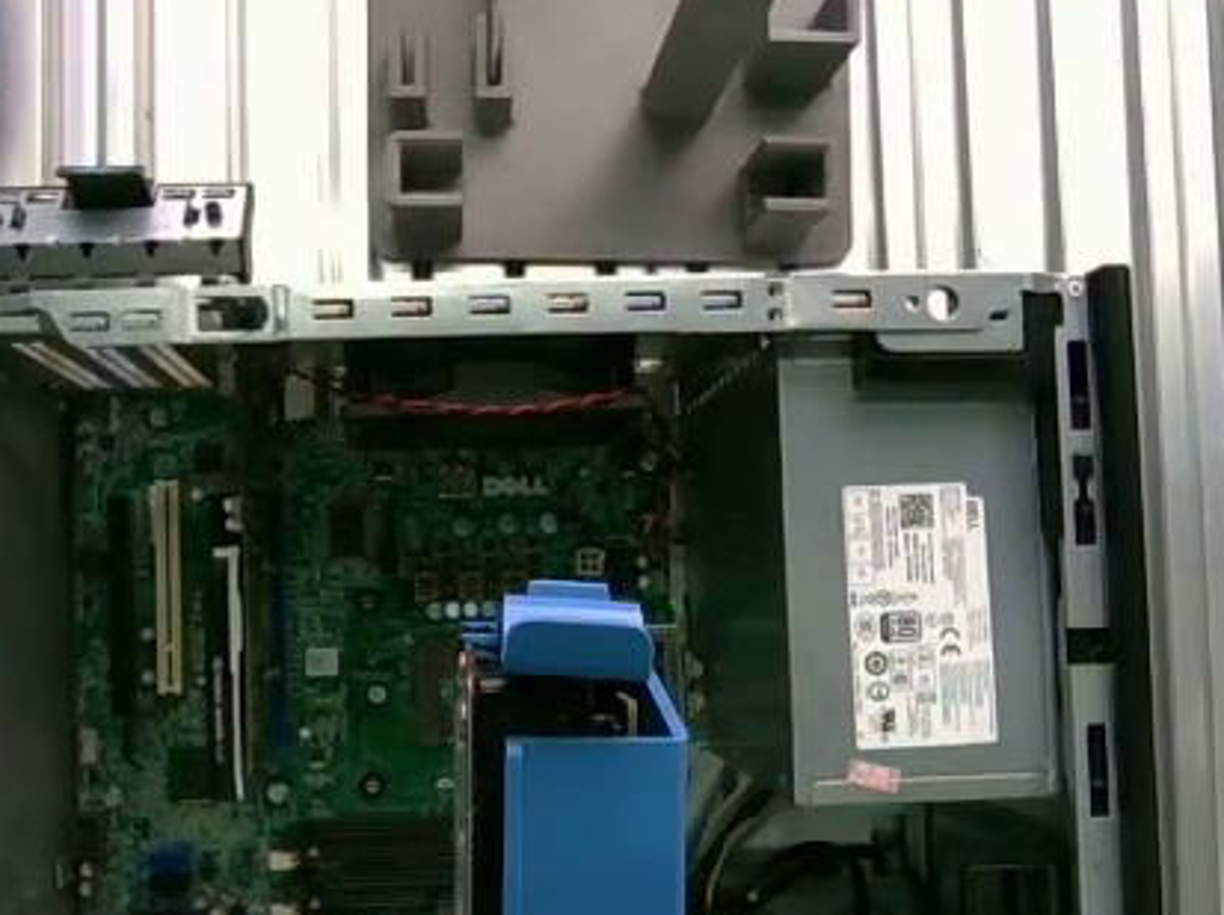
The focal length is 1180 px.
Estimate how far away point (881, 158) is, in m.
0.51
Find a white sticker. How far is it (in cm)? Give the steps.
Pixel: (911, 534)
Edges: (913, 486), (927, 743)
Size in pixels = √((927 - 913)² + (743 - 486)²) = 257 px
Real size ≈ 7.6 cm
Distance = focal length × real size / size in pixels = 1180 × 7.6 / 257 = 34.9 cm
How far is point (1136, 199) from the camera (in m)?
0.52
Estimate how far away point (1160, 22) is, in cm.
51.9
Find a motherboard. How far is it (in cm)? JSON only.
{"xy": [291, 564], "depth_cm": 48.0}
